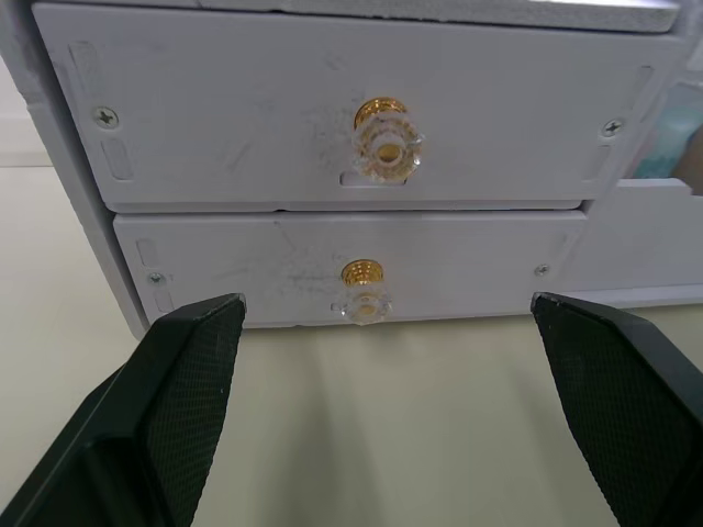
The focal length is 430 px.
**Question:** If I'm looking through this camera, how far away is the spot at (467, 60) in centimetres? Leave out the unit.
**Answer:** 9.6

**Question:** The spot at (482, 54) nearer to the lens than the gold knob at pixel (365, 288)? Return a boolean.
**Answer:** True

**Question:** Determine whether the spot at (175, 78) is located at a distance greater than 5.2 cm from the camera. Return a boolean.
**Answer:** True

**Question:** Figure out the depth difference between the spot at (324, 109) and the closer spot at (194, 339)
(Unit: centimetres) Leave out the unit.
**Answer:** 2.8

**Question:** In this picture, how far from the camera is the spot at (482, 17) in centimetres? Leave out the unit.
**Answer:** 8.9

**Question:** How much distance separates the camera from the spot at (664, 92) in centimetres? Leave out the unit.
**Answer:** 10.6

